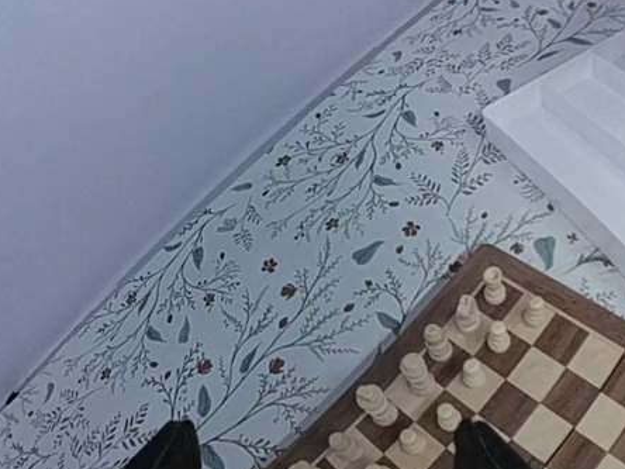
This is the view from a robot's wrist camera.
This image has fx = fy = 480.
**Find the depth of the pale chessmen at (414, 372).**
approx. 29.0 cm

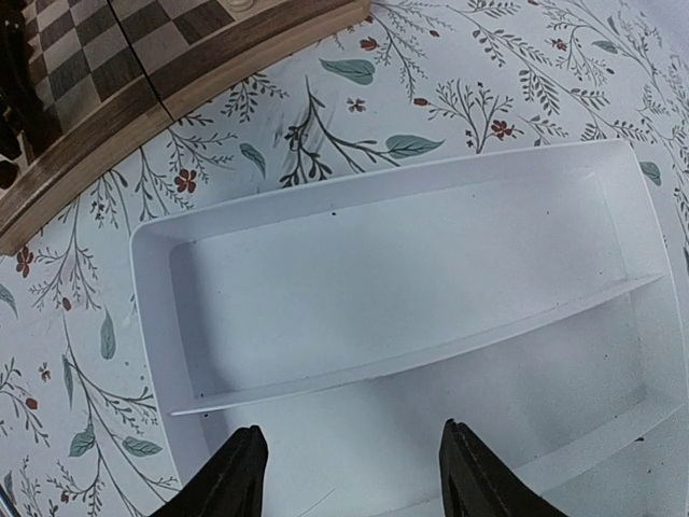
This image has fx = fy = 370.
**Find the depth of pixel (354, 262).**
approx. 17.5 cm

